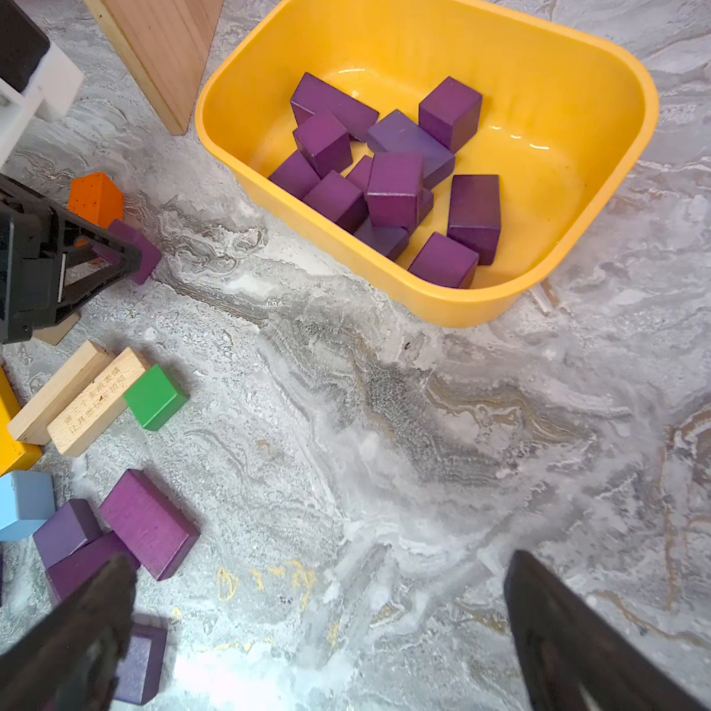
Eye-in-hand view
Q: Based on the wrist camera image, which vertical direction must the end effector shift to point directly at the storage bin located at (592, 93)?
up
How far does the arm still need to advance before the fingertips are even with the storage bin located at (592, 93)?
19.8cm
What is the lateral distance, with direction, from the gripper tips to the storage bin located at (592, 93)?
right 15.4cm
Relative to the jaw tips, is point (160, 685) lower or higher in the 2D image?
lower
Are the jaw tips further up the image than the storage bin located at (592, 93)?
no
